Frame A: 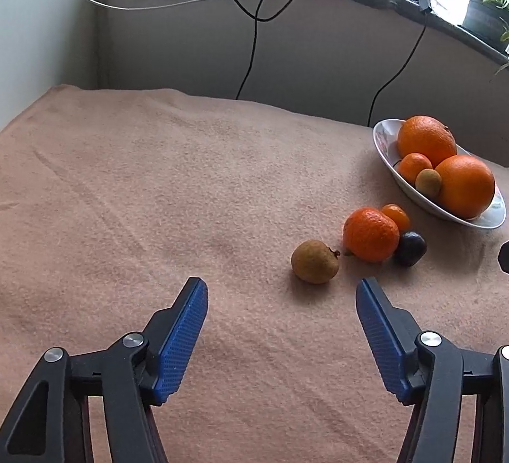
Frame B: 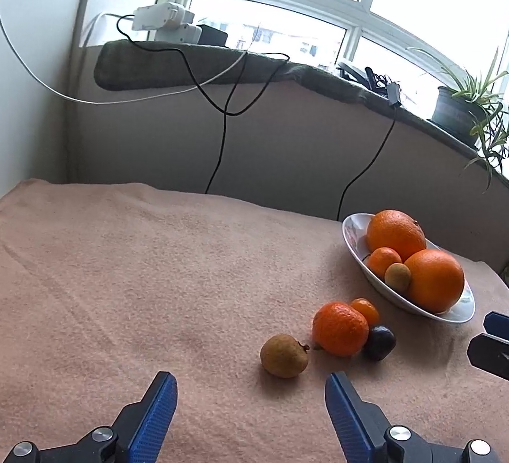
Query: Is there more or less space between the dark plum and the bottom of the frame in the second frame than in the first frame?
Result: less
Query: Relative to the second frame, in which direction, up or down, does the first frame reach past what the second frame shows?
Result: down
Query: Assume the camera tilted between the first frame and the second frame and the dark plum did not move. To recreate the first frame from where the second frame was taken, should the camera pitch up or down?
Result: down
